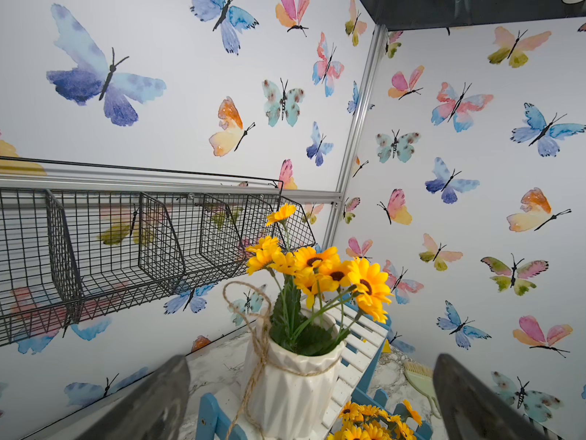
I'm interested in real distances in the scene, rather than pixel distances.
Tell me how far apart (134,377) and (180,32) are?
25.00 inches

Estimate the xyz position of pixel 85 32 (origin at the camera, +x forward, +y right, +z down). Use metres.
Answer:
(0.346, -0.272, -0.231)

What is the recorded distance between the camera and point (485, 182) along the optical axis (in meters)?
0.69

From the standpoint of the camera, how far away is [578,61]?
56.7 cm

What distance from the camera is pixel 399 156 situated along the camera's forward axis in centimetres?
83.5

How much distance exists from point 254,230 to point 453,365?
1.976 ft

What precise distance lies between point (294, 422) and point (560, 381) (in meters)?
0.85

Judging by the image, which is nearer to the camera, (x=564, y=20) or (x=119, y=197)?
(x=119, y=197)

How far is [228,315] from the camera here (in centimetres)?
70.8

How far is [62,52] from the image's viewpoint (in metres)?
0.34

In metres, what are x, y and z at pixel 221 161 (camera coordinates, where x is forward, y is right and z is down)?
(0.549, -0.154, -0.119)

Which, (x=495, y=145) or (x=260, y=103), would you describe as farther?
(x=495, y=145)

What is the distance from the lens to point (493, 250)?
68.7cm

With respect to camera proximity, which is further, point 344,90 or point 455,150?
point 344,90

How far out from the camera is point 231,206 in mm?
591

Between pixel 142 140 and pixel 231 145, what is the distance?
0.18 metres

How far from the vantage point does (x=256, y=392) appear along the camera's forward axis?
214 millimetres

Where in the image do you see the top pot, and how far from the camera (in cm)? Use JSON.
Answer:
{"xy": [293, 384], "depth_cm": 20.4}
